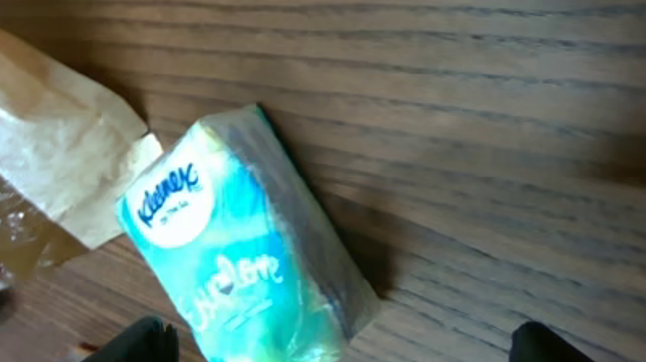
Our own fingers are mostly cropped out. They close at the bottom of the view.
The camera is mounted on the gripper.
my fingertips and the packet at pixel (221, 216), less than 4 centimeters apart? Write 1 for yes and 0 for no.
Answer: 0
